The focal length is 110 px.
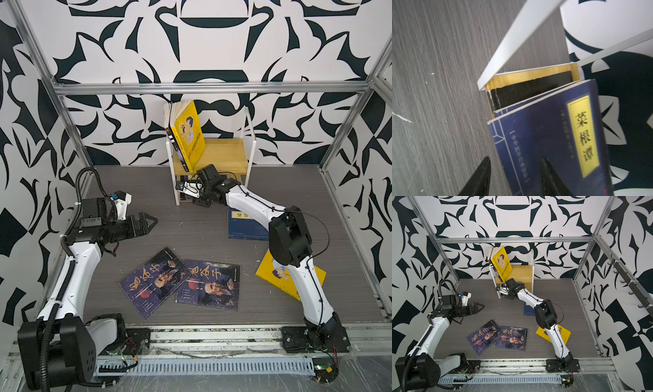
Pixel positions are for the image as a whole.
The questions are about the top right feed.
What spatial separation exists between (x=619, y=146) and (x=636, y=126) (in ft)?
0.203

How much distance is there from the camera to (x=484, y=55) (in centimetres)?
17.1

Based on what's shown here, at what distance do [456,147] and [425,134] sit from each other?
39 mm

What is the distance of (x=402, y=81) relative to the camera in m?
0.117

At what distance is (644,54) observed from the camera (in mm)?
222

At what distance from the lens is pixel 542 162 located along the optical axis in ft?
0.271

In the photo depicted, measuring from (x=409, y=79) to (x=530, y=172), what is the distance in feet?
0.543

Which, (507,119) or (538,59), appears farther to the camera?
(538,59)

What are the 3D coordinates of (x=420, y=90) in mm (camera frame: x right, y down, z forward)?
(-124, -9, 126)

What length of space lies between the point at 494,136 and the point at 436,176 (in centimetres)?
10.7

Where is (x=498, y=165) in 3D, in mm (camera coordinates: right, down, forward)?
(-18, 46, 79)

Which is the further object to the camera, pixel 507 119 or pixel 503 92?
pixel 503 92

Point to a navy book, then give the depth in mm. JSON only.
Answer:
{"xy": [536, 135], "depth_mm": 107}

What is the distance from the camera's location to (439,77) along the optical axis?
137 millimetres

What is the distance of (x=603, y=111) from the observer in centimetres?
29.0

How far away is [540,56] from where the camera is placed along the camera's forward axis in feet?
0.778

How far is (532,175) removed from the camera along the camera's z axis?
0.105m
